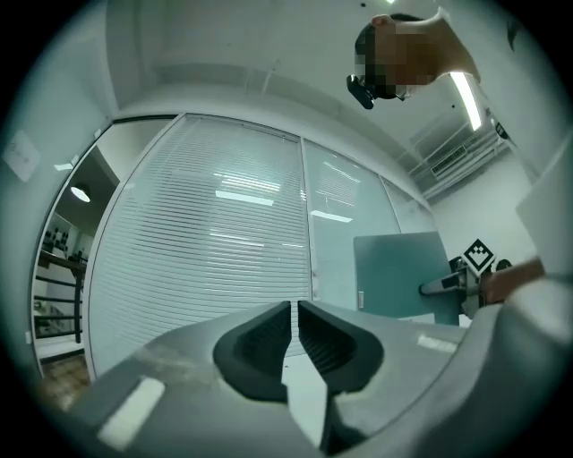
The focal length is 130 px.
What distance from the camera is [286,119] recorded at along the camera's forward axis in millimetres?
1152

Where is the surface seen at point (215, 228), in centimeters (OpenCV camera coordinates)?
(-33.1, -0.8, 56.3)

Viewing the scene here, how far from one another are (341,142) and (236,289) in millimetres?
1727

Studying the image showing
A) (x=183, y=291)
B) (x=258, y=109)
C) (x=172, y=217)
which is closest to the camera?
(x=183, y=291)

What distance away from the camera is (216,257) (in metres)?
0.521

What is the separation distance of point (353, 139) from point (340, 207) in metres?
1.340

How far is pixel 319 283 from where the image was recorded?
0.635 m

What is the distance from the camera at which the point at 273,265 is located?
1.958ft

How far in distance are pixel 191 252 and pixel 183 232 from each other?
10.3 cm

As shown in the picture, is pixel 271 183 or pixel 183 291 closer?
pixel 183 291

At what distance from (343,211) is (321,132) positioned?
102.1cm

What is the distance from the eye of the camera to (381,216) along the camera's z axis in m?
1.082

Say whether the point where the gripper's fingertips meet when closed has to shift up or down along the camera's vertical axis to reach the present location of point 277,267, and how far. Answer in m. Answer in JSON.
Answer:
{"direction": "down", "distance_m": 0.118}

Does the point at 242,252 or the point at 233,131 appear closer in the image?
the point at 242,252

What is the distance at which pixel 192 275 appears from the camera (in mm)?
455

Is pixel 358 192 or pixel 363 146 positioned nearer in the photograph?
pixel 358 192

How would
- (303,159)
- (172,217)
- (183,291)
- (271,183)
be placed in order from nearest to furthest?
(183,291) → (172,217) → (271,183) → (303,159)

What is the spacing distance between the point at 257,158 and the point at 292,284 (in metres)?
0.790

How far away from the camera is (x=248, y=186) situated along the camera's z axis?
710 millimetres

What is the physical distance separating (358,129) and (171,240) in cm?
261.9

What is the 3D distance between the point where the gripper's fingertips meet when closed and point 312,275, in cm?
54.8

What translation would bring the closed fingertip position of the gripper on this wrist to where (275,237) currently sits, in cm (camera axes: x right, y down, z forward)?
(-7.5, -1.9, 54.1)

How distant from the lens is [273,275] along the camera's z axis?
1.903 ft

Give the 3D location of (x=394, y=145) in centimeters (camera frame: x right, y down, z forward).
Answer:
(184.4, -149.6, 177.5)

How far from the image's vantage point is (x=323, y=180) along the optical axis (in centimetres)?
95.5

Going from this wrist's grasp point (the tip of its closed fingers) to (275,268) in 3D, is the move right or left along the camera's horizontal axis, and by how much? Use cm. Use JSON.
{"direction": "left", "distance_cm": 7.0}

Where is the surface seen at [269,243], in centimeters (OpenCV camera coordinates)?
(-9.4, 6.3, 62.8)
